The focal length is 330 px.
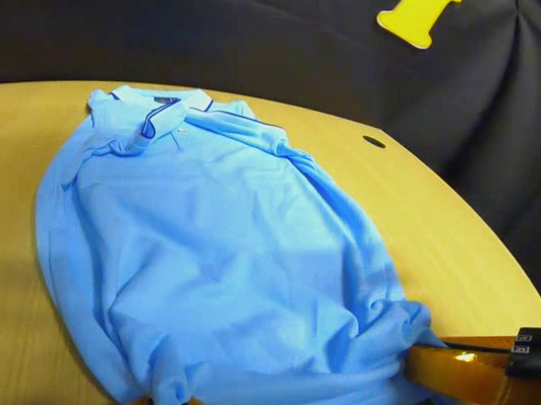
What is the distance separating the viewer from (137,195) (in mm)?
239

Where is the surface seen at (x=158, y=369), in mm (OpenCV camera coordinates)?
(-48, 88, 124)

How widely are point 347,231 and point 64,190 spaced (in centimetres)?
24.6

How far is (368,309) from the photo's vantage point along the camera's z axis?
0.21m

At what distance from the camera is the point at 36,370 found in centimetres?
10.3

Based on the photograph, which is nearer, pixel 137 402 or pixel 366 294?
pixel 137 402

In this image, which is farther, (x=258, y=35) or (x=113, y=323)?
(x=258, y=35)

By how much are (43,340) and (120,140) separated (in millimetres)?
250

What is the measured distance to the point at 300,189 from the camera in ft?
1.09

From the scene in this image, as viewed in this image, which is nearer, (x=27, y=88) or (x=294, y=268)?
(x=294, y=268)

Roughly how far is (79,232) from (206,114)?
285 mm

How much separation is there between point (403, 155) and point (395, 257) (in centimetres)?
43.4

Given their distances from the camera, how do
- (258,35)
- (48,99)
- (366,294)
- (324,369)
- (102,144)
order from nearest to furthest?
1. (324,369)
2. (366,294)
3. (102,144)
4. (48,99)
5. (258,35)

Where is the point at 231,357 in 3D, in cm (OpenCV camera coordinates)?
(-1.6, 9.1, 14.9)

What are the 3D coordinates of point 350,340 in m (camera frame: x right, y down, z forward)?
(0.055, 0.092, 0.180)

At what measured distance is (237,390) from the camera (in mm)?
131

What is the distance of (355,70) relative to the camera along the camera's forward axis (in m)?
0.63

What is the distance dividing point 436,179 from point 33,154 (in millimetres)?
708

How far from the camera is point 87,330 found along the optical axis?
5.12 inches

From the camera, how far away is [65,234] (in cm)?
18.2

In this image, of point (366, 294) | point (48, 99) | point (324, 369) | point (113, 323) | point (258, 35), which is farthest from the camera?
point (258, 35)

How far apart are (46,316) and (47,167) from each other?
178 millimetres

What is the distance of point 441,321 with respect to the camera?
9.92 inches
